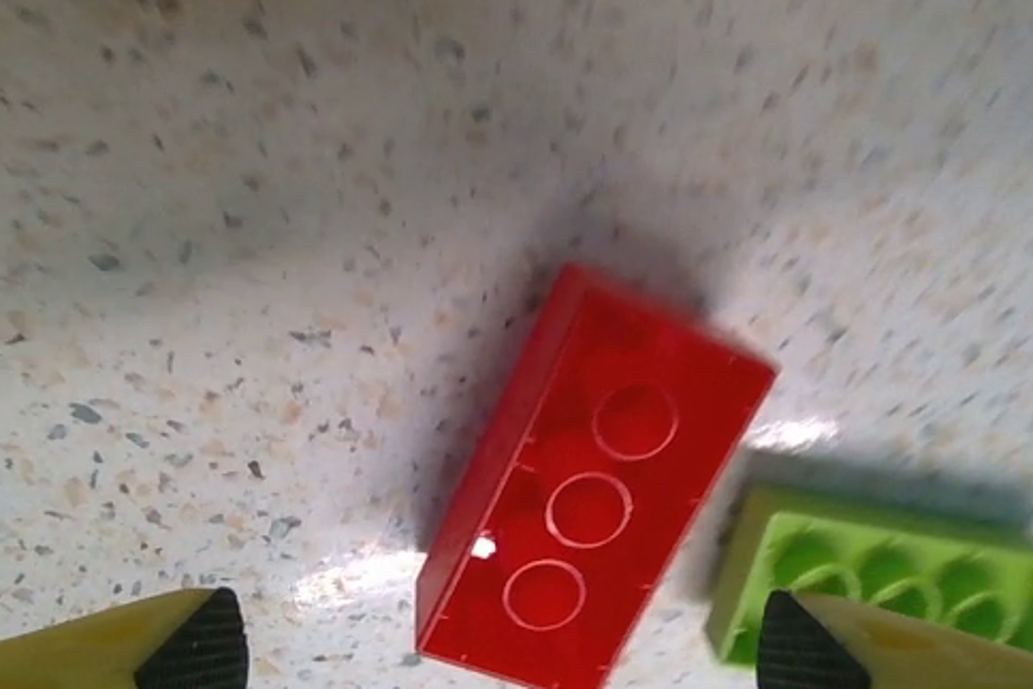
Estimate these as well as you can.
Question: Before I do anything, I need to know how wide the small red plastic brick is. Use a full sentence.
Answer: To grasp the small red plastic brick, the gripper must open about 3.6 cm.

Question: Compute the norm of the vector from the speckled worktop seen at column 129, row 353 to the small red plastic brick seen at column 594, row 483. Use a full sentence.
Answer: From the speckled worktop to the small red plastic brick it is 7.8 cm.

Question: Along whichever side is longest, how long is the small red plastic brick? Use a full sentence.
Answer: The physical length of the small red plastic brick comes to roughly 6.6 cm.

